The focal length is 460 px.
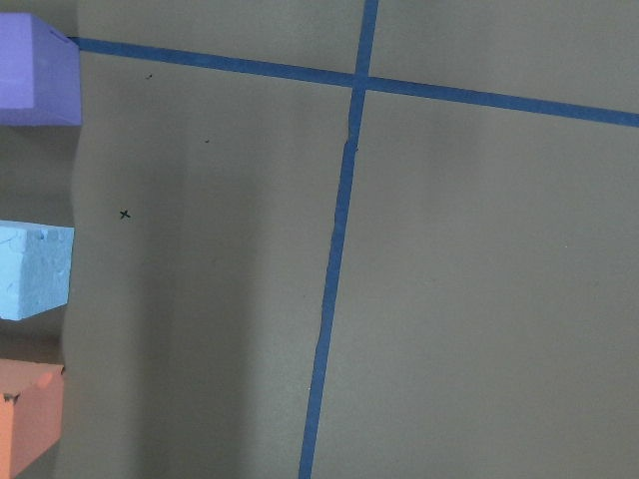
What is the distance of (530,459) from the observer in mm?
372

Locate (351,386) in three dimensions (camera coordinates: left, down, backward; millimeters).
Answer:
(-25, 118, -367)

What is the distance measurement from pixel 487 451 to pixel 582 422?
0.263ft

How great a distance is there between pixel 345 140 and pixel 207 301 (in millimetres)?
166

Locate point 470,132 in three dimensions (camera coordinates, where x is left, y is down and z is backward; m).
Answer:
(-0.116, -0.082, -0.356)

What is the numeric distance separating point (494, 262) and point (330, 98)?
18.1 centimetres

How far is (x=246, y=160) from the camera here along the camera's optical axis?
1.165ft

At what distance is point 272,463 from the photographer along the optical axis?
36.9 centimetres

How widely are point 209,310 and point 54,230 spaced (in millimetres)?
126

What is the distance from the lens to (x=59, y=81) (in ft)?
1.053

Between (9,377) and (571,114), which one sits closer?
(9,377)

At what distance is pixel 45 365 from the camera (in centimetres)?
35.9

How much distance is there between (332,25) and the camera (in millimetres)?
350

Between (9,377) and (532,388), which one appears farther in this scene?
(532,388)

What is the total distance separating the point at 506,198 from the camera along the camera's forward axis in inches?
14.16

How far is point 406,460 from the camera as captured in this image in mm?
370
